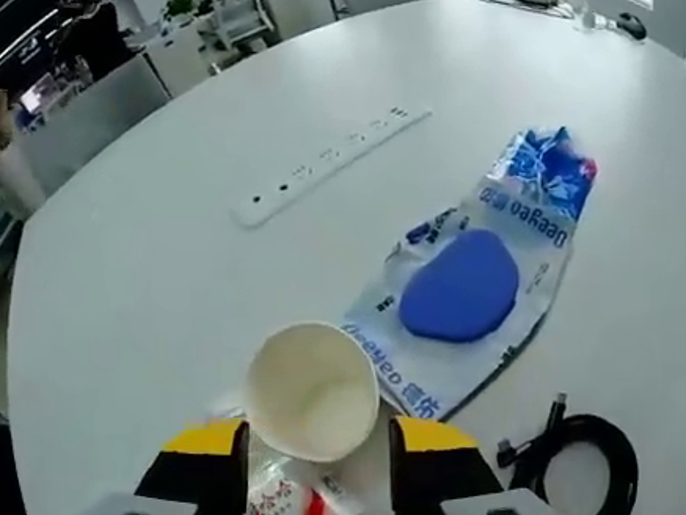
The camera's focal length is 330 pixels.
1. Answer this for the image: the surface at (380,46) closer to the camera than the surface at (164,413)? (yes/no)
no
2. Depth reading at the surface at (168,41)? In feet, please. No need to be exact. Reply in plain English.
About 7 feet from the camera.
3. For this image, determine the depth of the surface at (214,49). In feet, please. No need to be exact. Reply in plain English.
Close to 8 feet.
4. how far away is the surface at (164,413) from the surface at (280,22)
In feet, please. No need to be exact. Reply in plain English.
They're about 11 feet apart.
